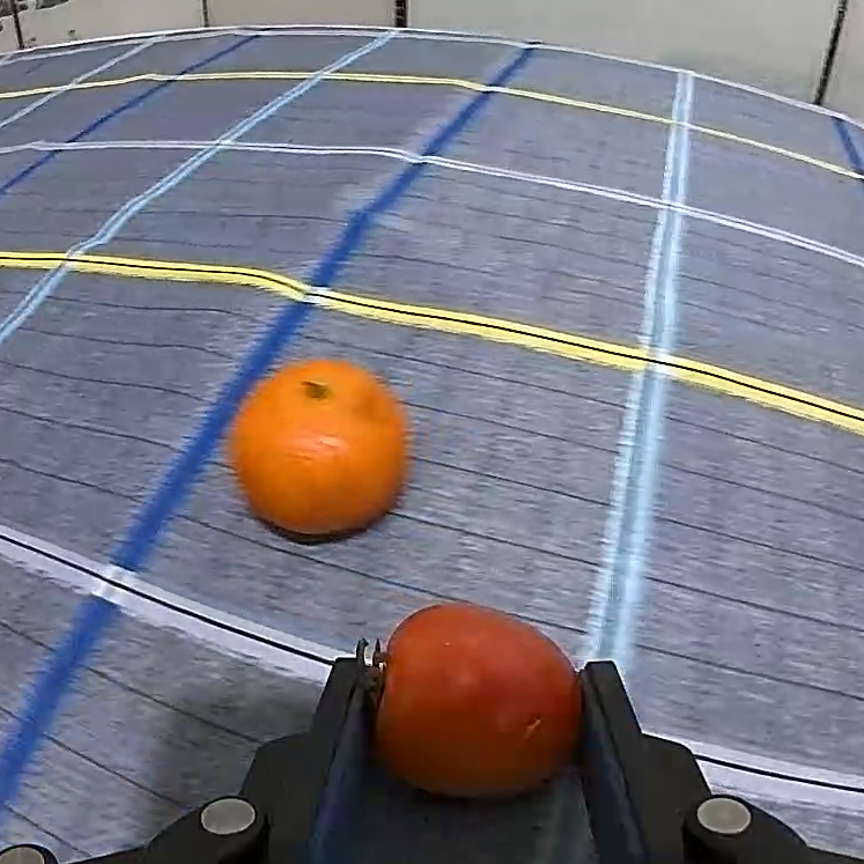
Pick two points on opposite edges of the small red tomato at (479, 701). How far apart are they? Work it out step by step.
Physical size ≈ 3.0 cm
Edges: (468, 798), (491, 609)
Apparent size = sqrt((491 - 468)^2 + (798 - 609)^2) = 190 px
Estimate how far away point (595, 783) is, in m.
0.095
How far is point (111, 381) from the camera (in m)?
0.182
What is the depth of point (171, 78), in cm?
37.2
